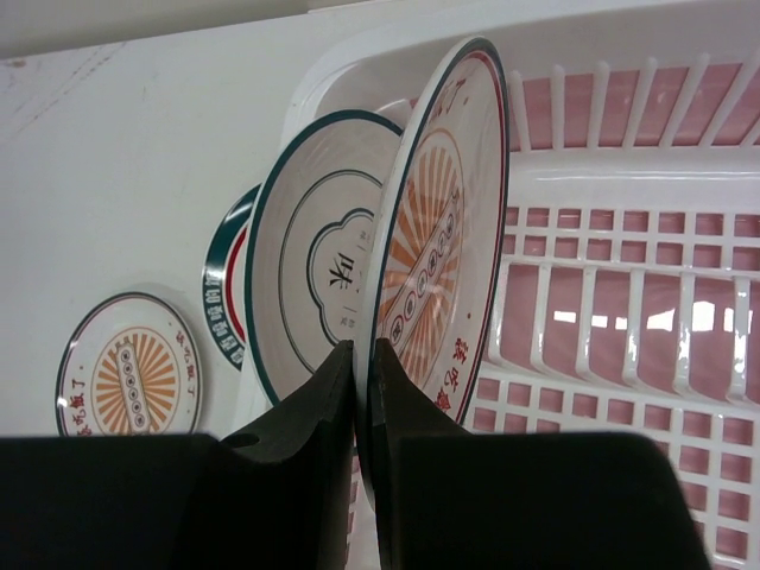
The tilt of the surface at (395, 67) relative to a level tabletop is 74°.
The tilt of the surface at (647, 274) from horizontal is 2°.
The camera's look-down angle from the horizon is 67°.
